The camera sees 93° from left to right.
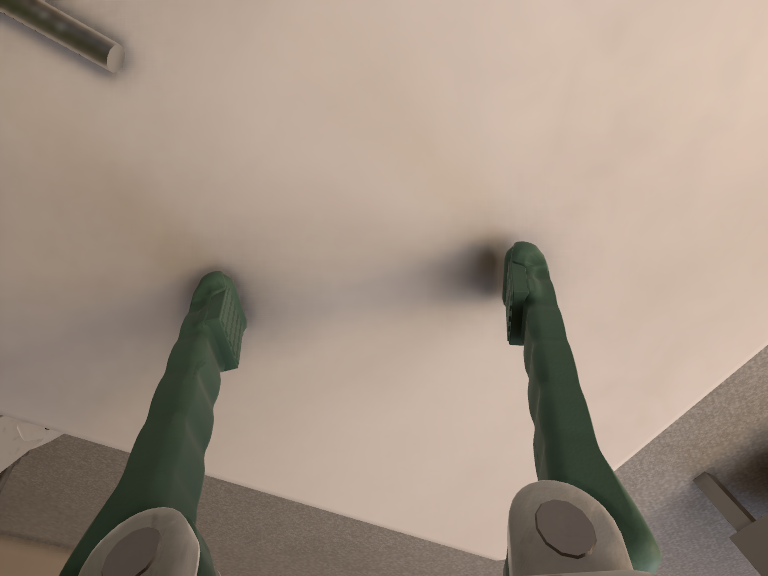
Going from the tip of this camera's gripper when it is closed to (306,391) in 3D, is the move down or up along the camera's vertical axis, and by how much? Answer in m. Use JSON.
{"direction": "down", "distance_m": 0.061}

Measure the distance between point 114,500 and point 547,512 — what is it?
0.088m

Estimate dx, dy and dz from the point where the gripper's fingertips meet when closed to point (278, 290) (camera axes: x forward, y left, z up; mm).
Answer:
(4, 45, -2)

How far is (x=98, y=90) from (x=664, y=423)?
34.6 centimetres

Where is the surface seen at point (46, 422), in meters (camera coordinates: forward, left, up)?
(0.211, 0.195, -0.078)

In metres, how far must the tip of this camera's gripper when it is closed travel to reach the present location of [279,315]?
0.050

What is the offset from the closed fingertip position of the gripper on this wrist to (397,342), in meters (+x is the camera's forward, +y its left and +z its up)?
(0.021, -0.014, -0.031)

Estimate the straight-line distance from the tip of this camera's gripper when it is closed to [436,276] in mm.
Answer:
33

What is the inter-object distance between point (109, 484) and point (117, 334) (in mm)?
1533

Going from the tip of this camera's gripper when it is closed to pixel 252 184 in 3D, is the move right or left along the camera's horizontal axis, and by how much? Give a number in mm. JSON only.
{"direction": "left", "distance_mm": 50}

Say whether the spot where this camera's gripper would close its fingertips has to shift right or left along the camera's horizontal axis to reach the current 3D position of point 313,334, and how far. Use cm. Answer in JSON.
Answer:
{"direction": "left", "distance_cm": 3.1}

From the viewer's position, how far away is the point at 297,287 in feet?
0.590

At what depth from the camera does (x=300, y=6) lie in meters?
0.130

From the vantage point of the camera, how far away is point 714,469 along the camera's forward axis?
1.408m

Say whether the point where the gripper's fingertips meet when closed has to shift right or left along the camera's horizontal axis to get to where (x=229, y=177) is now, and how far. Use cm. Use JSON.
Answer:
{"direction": "left", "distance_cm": 5.9}

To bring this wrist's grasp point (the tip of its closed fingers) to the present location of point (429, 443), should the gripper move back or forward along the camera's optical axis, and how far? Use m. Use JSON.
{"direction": "forward", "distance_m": 0.057}

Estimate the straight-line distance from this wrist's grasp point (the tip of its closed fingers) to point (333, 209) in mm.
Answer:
40

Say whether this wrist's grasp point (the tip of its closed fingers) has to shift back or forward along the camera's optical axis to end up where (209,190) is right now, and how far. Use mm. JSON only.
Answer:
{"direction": "back", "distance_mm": 19}

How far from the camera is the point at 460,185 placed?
16.1cm

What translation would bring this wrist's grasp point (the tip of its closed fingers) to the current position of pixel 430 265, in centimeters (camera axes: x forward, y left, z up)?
(0.1, -2.9, 1.0)
